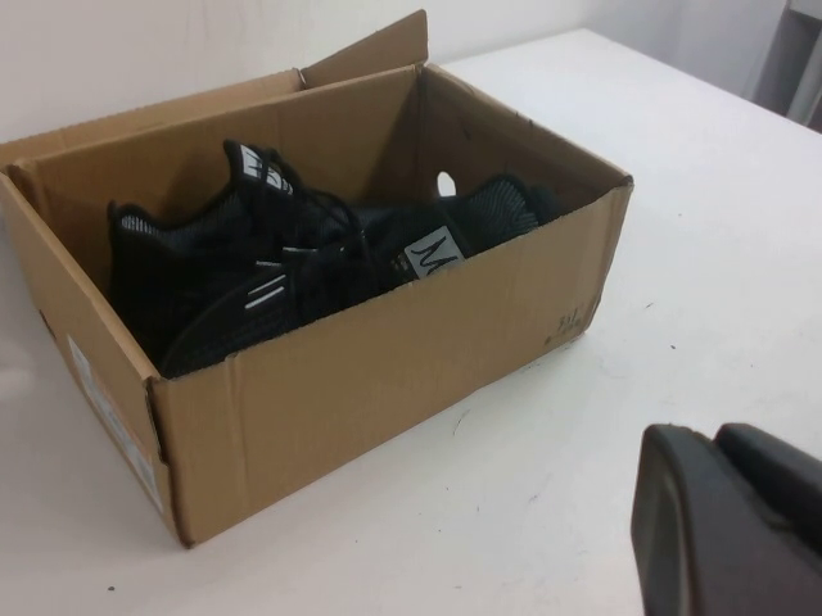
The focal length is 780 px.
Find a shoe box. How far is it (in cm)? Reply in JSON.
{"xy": [218, 442], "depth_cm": 36.9}
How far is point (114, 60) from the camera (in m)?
0.702
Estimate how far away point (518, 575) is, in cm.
41.2
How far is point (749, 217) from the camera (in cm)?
70.0
